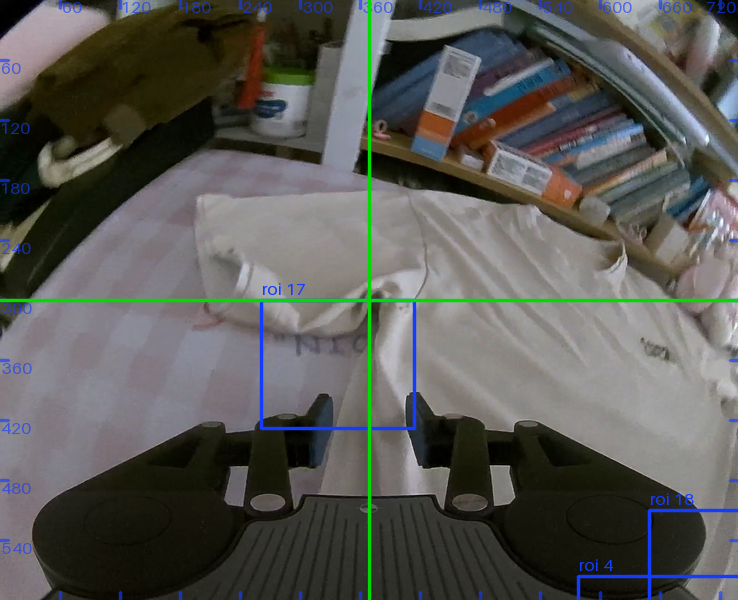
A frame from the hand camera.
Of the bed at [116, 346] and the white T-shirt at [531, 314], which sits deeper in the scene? white T-shirt
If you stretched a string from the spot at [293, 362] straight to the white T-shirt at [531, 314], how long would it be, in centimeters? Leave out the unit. 20.4
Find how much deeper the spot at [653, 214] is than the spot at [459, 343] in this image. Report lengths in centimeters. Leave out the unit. 19.6
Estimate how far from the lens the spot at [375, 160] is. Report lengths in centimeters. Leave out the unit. 43.8
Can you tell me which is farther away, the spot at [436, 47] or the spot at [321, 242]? spot at [436, 47]
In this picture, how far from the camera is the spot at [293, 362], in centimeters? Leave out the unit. 19.7
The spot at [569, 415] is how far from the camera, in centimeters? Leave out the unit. 21.2
